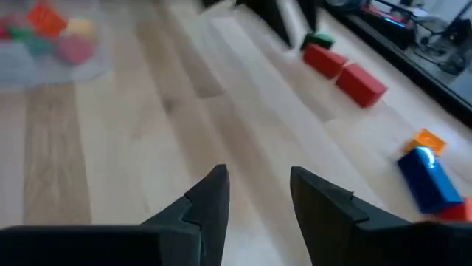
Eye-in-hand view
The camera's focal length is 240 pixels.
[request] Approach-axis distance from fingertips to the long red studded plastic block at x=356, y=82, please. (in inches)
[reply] 9.6 inches
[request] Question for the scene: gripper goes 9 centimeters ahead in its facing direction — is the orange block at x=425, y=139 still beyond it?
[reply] Yep
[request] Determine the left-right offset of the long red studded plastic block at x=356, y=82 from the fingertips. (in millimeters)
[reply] Right by 153 millimeters
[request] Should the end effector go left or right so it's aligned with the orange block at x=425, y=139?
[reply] Right
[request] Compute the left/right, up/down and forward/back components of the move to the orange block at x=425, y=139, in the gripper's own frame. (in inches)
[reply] Right by 8.5 inches, then down by 2.0 inches, then forward by 6.8 inches
